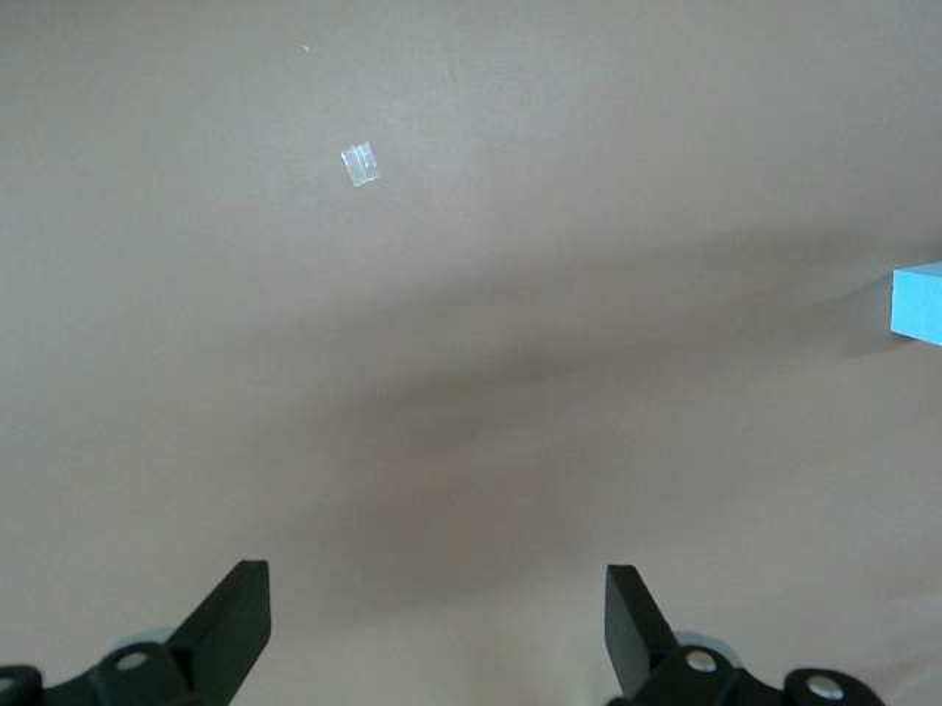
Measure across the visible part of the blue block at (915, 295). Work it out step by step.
True size ≈ 6.7 cm
Endpoints: (915, 266), (915, 339)
Size in the image = 339 - 266 = 73 px
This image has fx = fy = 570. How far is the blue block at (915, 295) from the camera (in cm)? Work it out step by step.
Distance = focal length * true size / size in the image = 570 * 6.7 / 73 = 52.3 cm
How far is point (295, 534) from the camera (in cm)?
55.8
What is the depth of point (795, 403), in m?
0.553
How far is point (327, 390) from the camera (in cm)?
52.0
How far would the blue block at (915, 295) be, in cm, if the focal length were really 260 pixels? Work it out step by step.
Distance = focal length * true size / size in the image = 260 * 6.7 / 73 = 23.9 cm
